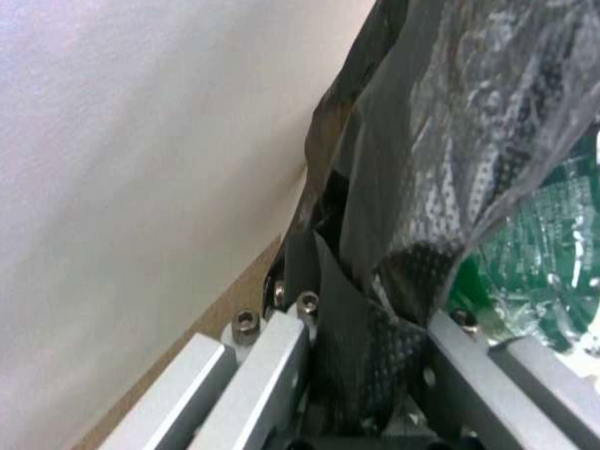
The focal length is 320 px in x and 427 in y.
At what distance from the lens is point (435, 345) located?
78mm

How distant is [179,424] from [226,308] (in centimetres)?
34.1

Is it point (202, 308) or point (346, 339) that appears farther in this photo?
point (202, 308)

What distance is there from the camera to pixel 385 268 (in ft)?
0.24

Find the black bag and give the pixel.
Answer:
(447, 120)

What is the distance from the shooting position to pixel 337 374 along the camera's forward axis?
0.272 ft

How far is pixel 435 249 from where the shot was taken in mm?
70

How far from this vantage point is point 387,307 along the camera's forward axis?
0.248 ft

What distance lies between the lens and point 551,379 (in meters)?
0.07

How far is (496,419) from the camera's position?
6.2 centimetres

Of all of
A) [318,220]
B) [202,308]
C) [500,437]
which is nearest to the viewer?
[500,437]

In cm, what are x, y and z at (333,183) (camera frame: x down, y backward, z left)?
(-1.1, -11.8, -1.2)

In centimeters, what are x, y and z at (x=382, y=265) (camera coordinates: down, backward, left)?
(0.7, -7.5, -1.9)

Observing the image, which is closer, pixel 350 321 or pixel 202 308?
pixel 350 321

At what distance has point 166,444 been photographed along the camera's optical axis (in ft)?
0.21

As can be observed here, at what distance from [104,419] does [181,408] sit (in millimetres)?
355
